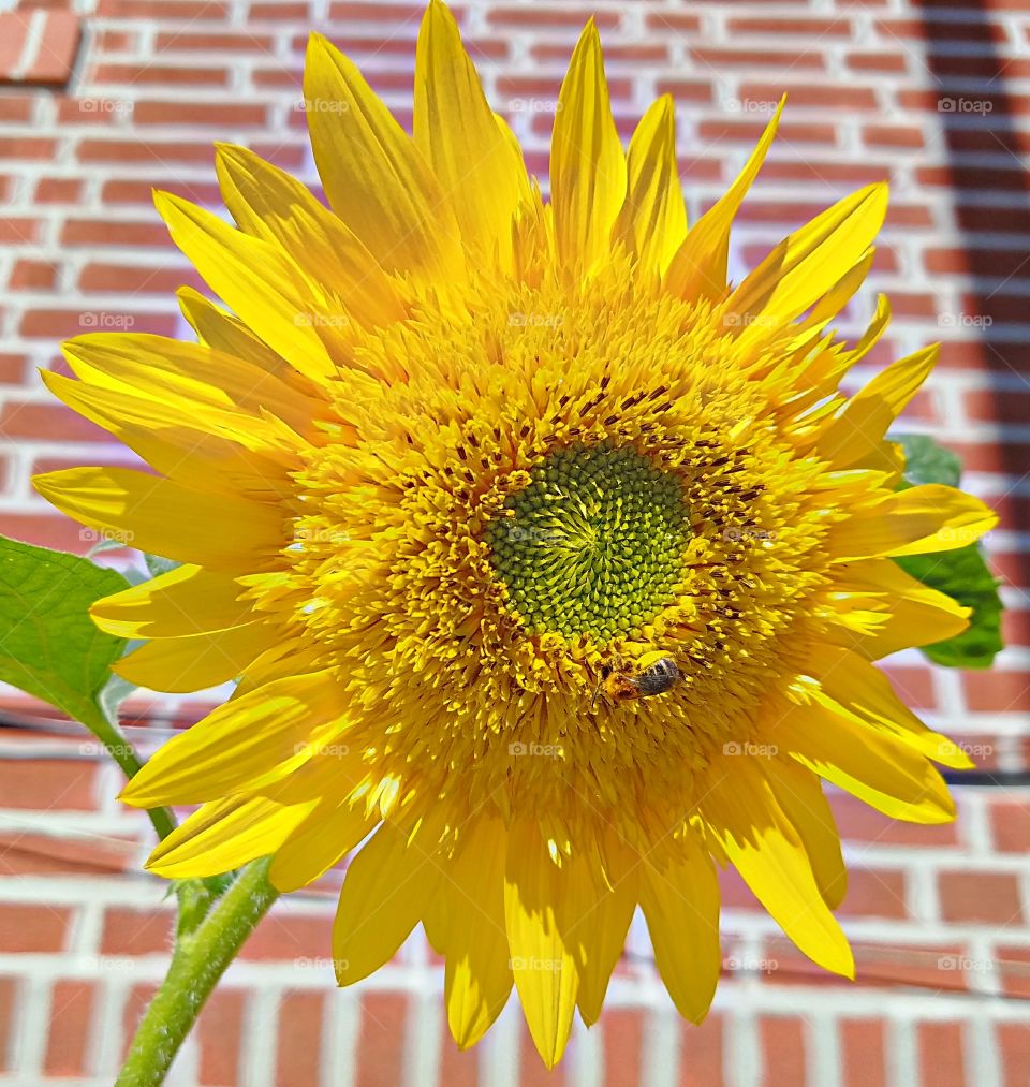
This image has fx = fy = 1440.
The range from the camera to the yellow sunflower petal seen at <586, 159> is 22.7 centimeters.
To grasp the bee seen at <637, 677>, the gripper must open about 0.6 centimeters.
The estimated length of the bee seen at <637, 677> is 1.3 centimeters.
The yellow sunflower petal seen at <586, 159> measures 1.2 centimeters across.
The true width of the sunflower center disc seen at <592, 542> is 3.2 centimeters.
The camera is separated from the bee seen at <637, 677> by 22.2 centimeters.
